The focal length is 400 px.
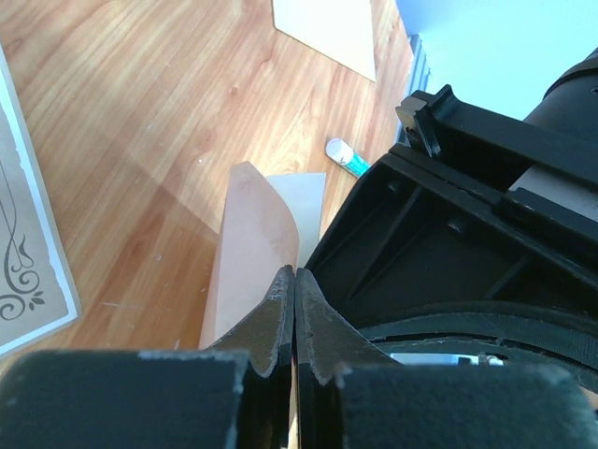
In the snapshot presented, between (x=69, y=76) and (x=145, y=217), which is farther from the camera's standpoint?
(x=145, y=217)

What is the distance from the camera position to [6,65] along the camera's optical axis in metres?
0.164

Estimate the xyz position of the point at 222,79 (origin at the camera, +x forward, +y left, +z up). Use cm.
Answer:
(28.2, 5.3, 10.1)

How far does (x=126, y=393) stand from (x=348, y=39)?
488 mm

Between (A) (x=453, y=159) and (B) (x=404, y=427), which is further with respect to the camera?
(A) (x=453, y=159)

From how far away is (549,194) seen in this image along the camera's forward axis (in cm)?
10.2

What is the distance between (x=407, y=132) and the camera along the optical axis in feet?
0.458

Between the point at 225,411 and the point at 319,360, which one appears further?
the point at 319,360

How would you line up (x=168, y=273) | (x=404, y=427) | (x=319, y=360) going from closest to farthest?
1. (x=404, y=427)
2. (x=319, y=360)
3. (x=168, y=273)

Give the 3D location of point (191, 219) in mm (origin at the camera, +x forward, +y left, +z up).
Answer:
(252, 67, 3)

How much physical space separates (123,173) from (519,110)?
0.796 meters

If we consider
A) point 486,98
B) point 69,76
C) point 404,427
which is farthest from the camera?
point 486,98

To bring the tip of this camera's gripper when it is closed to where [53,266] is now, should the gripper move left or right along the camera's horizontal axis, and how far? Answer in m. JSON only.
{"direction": "left", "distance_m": 0.109}

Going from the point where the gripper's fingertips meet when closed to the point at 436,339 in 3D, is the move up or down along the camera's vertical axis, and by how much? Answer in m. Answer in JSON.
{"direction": "down", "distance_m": 0.018}

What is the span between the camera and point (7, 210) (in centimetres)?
16.6

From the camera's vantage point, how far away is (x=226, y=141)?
0.927ft

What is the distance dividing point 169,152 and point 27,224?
90 mm

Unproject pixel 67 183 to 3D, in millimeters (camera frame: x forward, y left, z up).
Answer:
(189, 109, 19)

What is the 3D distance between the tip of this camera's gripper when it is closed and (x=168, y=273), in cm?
11.5

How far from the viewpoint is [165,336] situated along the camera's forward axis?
0.232m

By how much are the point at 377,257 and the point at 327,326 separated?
53 mm

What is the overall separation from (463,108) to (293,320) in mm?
85

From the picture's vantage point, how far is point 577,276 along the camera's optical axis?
0.095 metres

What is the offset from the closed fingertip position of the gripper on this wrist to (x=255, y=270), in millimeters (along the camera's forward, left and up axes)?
(17, 16, 0)

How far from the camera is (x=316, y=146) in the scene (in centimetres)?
38.6

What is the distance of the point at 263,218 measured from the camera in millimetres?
172

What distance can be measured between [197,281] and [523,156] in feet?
0.654
